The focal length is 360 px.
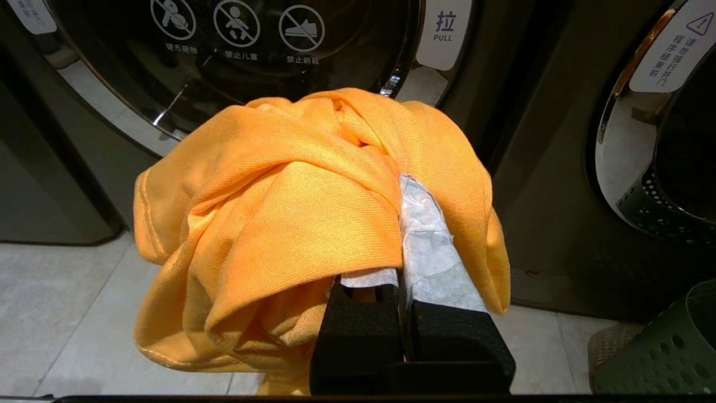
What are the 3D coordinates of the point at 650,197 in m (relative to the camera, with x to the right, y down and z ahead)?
(0.417, -0.003, 0.515)

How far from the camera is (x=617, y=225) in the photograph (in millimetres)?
571

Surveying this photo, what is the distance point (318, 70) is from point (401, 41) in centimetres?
10.8

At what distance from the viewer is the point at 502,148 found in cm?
54.6

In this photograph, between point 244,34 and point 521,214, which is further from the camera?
point 521,214

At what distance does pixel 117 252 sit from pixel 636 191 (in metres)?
1.00

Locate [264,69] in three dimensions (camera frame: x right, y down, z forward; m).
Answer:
(-0.116, -0.162, 0.457)

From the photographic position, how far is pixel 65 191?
702 mm

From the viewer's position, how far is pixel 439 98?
18.49 inches

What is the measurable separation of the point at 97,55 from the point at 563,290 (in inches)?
34.13

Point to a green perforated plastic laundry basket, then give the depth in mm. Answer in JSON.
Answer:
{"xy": [660, 352], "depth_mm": 518}

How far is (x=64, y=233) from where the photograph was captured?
2.554 feet

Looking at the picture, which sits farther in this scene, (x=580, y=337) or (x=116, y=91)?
(x=580, y=337)

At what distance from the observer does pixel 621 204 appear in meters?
0.53

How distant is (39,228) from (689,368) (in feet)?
3.81

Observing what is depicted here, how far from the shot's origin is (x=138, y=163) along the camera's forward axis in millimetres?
587

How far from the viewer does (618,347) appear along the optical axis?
0.76m

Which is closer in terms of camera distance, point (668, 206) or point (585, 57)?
point (585, 57)

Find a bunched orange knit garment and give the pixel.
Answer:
[290,224]
